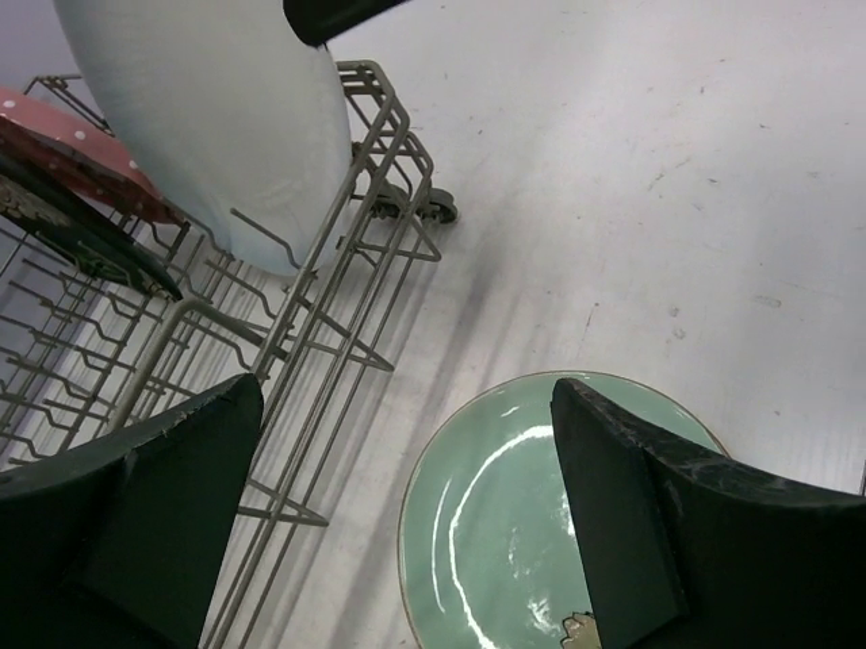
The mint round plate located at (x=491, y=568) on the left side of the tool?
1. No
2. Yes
1
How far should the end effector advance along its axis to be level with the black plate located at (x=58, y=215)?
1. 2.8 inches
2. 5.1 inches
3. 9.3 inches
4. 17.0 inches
3
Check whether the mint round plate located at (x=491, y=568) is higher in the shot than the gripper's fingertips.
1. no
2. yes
1
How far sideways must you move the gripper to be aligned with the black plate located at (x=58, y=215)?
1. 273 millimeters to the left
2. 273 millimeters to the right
1
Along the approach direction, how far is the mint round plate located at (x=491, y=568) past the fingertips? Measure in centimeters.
0.9 centimeters
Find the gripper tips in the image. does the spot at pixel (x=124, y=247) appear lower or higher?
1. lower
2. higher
2
